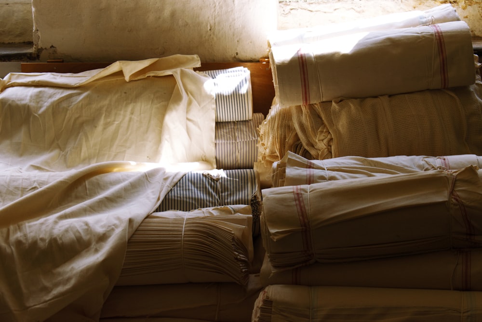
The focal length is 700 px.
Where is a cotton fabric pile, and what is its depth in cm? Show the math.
Pixel: (372, 59)
Endpoints: (273, 72), (471, 46)
Size in pixels = √((471 − 273)² + (72 − 46)²) = 200 px
Actual size ≈ 51.0 cm
Distance from the camera = focal length × actual size / size in pixels = 700 × 51.0 / 200 = 178.5 cm
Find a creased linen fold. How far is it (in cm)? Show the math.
Pixel: (190, 247)
Endpoints: (124, 261), (251, 236)
Size in pixels = √((251 − 124)² + (261 − 236)²) = 129 px
Actual size ≈ 29.6 cm
Distance from the camera = focal length × actual size / size in pixels = 700 × 29.6 / 129 = 160.6 cm
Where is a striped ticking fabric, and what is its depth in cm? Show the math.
Pixel: (215, 192)
Endpoints: (166, 194), (260, 191)
Size in pixels = √((260 − 166)² + (194 − 191)²) = 94 px
Actual size ≈ 24.9 cm
Distance from the camera = focal length × actual size / size in pixels = 700 × 24.9 / 94 = 185.4 cm
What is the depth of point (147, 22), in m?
2.201
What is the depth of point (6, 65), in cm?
233.7
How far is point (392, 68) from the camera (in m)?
1.772
